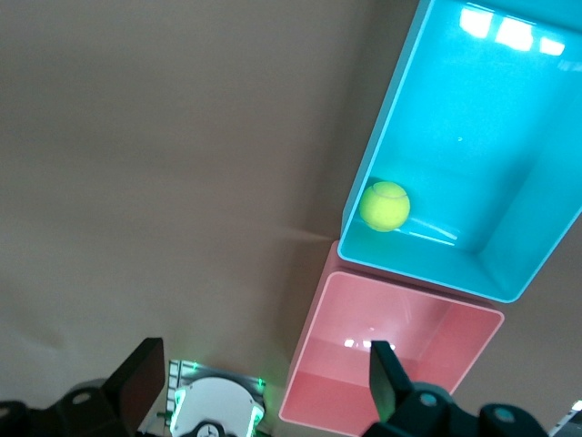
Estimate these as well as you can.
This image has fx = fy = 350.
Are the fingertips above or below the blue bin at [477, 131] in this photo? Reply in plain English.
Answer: In the photo, the fingertips are below the blue bin at [477, 131].
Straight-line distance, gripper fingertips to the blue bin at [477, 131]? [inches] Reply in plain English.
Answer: The Euclidean distance from the gripper fingertips to the blue bin is 16.4 inches.
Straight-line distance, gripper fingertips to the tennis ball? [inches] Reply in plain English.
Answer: The Euclidean distance from the gripper fingertips to the tennis ball is 12.8 inches.
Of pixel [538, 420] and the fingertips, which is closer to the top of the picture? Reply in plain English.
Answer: The fingertips are nearer the top of the picture than pixel [538, 420].
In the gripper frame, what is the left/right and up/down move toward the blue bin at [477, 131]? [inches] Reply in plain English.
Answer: The sideways and vertical offset from the gripper's axis to the blue bin at [477, 131] is 9.9 inches right and 5.5 inches up.
